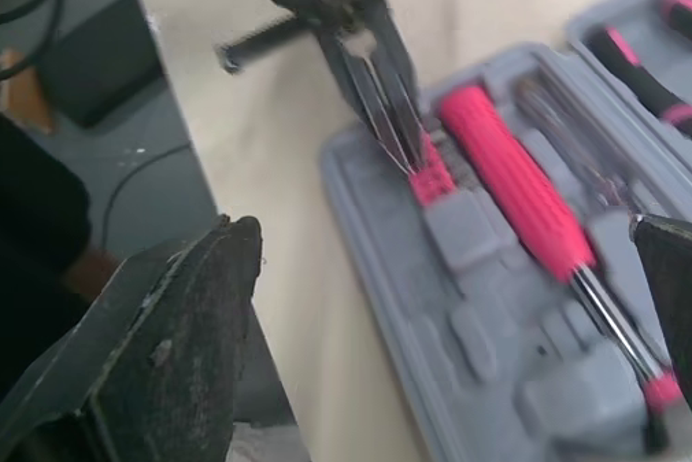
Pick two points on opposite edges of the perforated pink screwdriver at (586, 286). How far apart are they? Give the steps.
Actual span ≈ 15.1 cm
Endpoints: (456, 91), (666, 406)
Span in the image = √((666 − 456)² + (406 − 91)²) = 379 px
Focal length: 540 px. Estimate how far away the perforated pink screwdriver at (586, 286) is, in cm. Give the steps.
Distance = focal length × actual span ÷ span in the image = 540 × 15.1 ÷ 379 = 21.5 cm
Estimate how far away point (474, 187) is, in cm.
22.6
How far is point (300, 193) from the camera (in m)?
0.264
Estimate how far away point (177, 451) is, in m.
0.063
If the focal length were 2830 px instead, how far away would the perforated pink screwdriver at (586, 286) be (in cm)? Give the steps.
Distance = focal length × actual span ÷ span in the image = 2830 × 15.1 ÷ 379 = 112.8 cm
